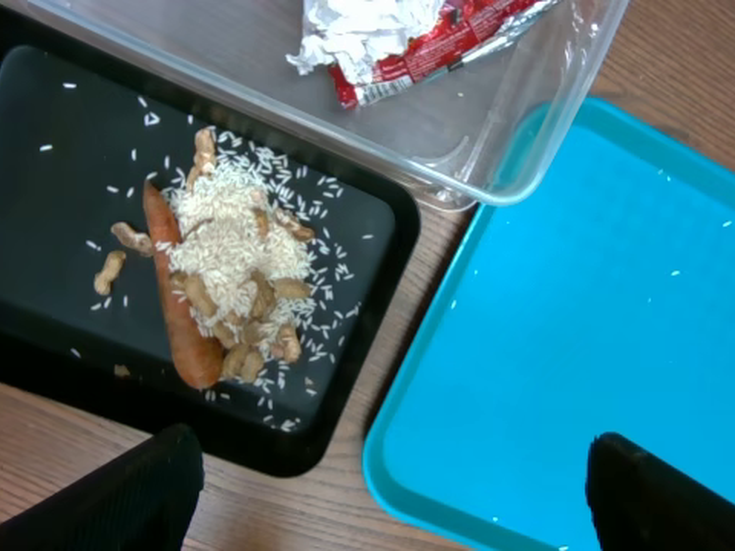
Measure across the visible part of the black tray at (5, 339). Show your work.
Actual size ≈ 19.6 cm
Edges: (56, 399), (189, 94)
Size in pixels = sqrt((189 - 56)^2 + (399 - 94)^2) = 333 px
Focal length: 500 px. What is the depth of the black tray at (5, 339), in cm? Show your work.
Depth = focal length * actual size / size in pixels = 500 * 19.6 / 333 = 29.4 cm
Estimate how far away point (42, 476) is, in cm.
31.5
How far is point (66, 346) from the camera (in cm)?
30.7
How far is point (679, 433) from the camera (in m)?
0.361
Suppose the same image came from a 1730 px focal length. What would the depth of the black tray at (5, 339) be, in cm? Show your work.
Depth = focal length * actual size / size in pixels = 1730 * 19.6 / 333 = 101.8 cm
